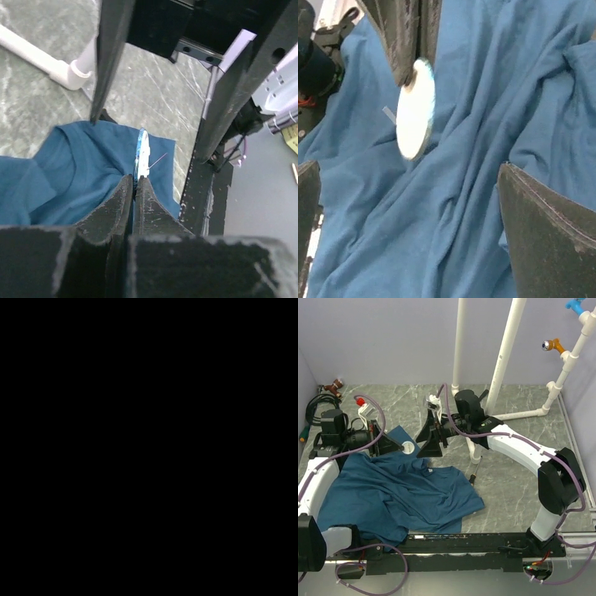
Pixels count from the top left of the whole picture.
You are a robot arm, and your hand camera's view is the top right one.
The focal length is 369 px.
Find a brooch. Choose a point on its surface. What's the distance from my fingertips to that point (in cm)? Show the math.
Where the fingertips would meet: at (407, 172), depth ≈ 14.9 cm
Brooch: at (416, 111), depth ≈ 14.9 cm
Forward = object depth - fingertip depth = 14.9 - 14.9 = 0.0 cm
Right of the fingertips ≈ 0.4 cm
Down from the fingertips ≈ -2.5 cm
Straight-line distance = sqrt(forward^2 + right^2 + down^2) = sqrt(0.0^2 + 0.4^2 + (-2.5)^2) = 2.5 cm
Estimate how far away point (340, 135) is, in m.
0.457
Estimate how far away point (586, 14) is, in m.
0.361
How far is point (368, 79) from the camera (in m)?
0.490
